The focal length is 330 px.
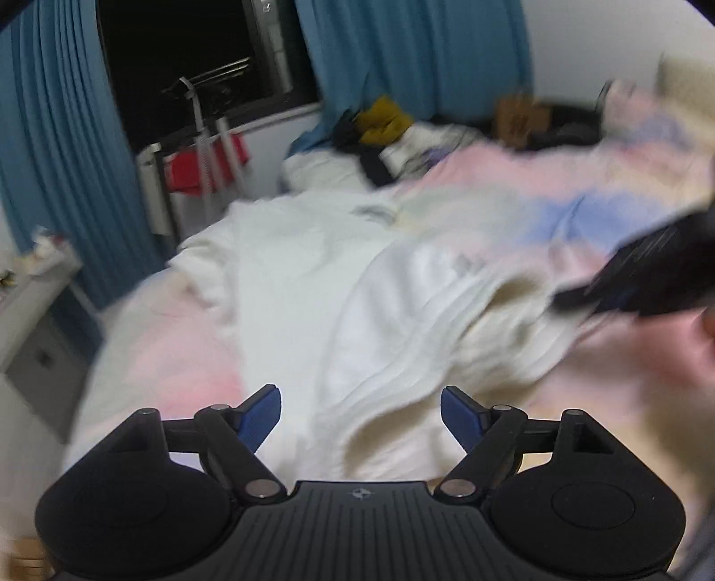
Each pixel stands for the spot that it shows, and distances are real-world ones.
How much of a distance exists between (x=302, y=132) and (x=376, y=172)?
64.0 cm

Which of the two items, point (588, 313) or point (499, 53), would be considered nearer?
point (588, 313)

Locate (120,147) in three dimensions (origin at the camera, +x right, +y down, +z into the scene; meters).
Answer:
(-1.192, -0.803, 1.169)

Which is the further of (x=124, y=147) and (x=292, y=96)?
(x=292, y=96)

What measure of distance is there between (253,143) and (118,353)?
4.694 ft

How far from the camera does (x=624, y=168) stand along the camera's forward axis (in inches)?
25.85

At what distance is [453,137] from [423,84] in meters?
0.592

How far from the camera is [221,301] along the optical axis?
1.336 feet

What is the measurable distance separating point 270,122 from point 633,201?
1568 millimetres

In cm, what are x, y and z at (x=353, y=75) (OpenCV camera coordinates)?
(-5.1, -115.8, 134.6)

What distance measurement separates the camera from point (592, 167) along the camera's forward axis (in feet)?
2.159

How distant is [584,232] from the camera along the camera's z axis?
16.90 inches

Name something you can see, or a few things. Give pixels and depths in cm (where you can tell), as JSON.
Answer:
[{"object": "white sweatshirt", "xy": [312, 286]}, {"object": "pastel bedcover", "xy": [170, 357], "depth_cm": 34.9}]

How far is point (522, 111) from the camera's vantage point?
1455 millimetres

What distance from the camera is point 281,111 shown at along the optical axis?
150.1 cm

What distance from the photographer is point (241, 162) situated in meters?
1.427

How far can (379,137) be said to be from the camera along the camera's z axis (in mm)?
1238

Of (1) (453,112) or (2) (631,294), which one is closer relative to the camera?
(2) (631,294)
